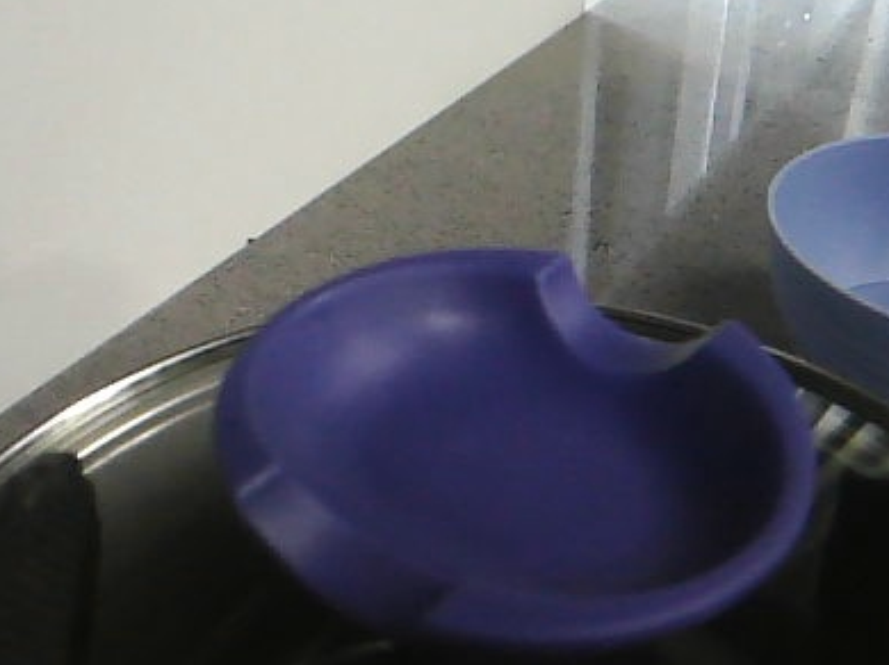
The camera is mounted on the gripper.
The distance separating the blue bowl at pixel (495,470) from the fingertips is 1.3cm.
